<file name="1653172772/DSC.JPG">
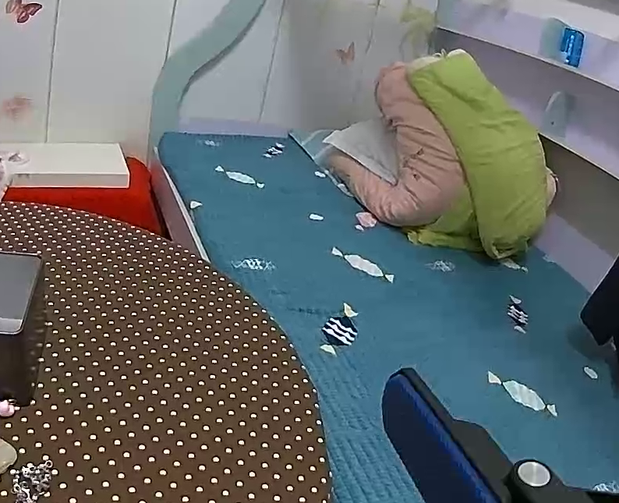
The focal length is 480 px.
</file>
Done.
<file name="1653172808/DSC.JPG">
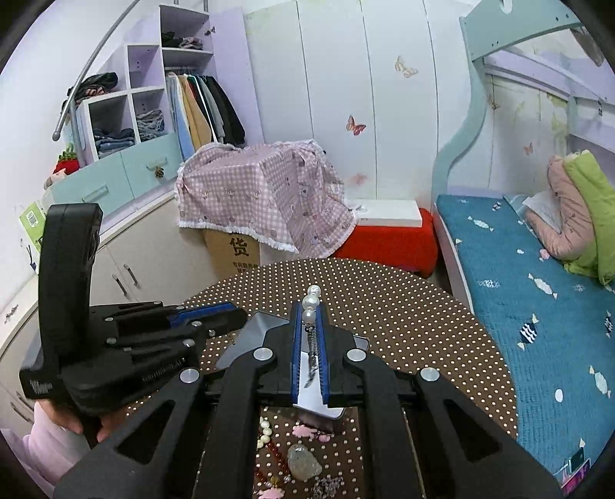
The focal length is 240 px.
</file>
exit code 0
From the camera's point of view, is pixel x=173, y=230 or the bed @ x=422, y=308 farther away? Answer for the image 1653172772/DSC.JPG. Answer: pixel x=173, y=230
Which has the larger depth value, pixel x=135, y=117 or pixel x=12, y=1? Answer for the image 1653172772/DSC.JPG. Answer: pixel x=135, y=117
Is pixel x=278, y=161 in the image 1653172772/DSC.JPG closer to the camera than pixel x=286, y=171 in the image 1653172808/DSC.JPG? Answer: no
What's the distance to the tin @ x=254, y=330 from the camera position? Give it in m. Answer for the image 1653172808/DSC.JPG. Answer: about 0.28 m
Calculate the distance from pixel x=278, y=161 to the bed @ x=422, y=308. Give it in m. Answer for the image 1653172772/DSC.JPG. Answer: about 0.82 m
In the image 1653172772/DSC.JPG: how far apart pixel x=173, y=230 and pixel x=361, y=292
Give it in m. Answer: about 0.61 m
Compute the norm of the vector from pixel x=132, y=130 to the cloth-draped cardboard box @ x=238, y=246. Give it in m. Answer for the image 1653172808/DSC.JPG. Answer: about 0.79 m
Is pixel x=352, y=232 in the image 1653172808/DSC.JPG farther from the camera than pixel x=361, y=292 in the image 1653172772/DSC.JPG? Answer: yes
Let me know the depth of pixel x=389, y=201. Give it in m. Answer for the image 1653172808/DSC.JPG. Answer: about 1.46 m
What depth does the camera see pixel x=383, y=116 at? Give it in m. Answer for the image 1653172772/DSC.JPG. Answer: about 1.52 m
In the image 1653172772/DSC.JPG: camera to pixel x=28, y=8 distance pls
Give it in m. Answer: about 1.21 m
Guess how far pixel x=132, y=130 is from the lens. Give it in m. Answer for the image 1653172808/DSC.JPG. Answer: about 0.76 m
